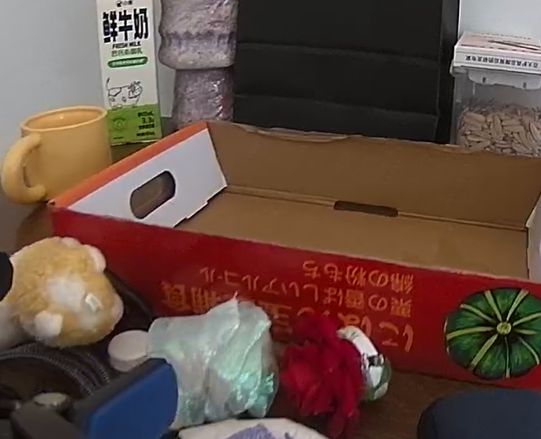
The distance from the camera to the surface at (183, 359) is 0.26 metres.
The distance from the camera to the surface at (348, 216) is 0.51 metres.
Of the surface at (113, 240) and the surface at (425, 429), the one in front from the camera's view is the surface at (425, 429).
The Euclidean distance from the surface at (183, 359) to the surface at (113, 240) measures 0.12 metres.
